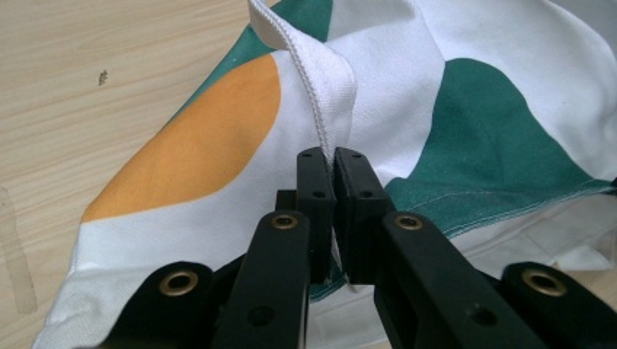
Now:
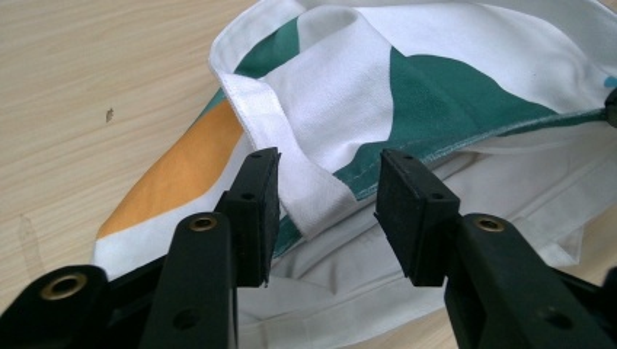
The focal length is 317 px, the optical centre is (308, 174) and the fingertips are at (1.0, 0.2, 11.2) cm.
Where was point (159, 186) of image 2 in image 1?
[161, 171]
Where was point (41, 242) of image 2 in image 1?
[19, 215]
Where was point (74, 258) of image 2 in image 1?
[54, 236]
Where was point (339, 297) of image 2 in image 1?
[356, 293]
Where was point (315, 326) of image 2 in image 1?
[328, 325]
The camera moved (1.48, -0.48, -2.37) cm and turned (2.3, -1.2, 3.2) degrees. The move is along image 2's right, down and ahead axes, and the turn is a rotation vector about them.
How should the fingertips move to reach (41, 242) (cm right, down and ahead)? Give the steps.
Same point in image 1: (19, 215)
Lens distortion: small
Without the rotation = (19, 215) rotated by (-2.3, 1.2, -3.2) degrees = (32, 243)
Parallax in x = 32 - 41 = -9 px, too small to triangulate
Depth ≈ 22.5 cm
Right of the camera ≈ -19.2 cm
Down from the camera ≈ 4.8 cm
Offset = (right, down, depth) - fingertips = (-19.2, 4.8, 22.5) - (1.0, 0.2, 11.2) = (-20.2, 4.6, 11.3) cm
Between the fingers? no
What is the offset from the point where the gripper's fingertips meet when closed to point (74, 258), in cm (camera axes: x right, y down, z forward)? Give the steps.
Same point in image 1: (54, 236)
Lens distortion: small
Without the rotation = (54, 236) rotated by (-2.3, 1.2, -3.2) degrees = (67, 262)
Parallax in x = 67 - 74 = -7 px, too small to triangulate
Depth ≈ 22.1 cm
Right of the camera ≈ -16.5 cm
Down from the camera ≈ 5.9 cm
Offset = (right, down, depth) - fingertips = (-16.5, 5.9, 22.1) - (1.0, 0.2, 11.2) = (-17.5, 5.7, 10.9) cm
Between the fingers? no
